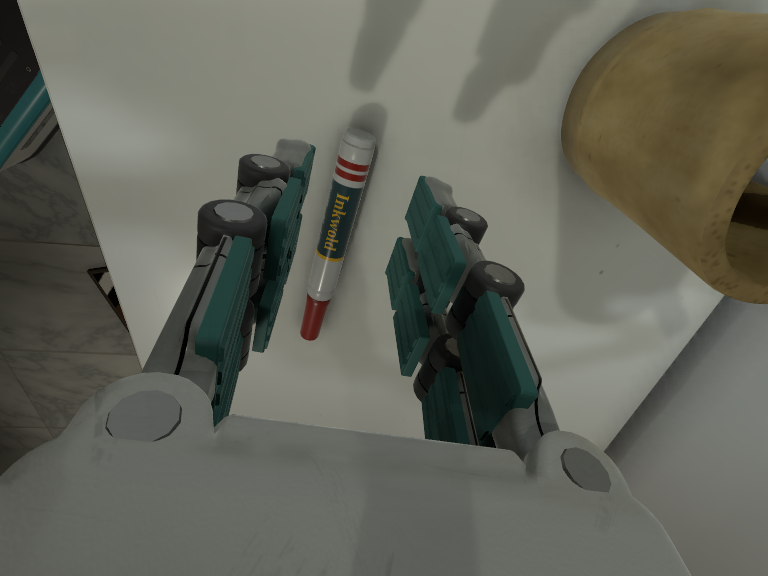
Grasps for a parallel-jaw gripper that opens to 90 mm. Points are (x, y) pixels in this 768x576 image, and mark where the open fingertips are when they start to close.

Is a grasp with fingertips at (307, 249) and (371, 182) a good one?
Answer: No

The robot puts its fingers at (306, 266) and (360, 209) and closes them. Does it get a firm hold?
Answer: No

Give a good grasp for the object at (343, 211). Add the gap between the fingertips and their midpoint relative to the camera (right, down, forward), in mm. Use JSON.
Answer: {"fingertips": [[298, 238], [362, 252]], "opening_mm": 39, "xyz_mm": [-32, -26, 241]}

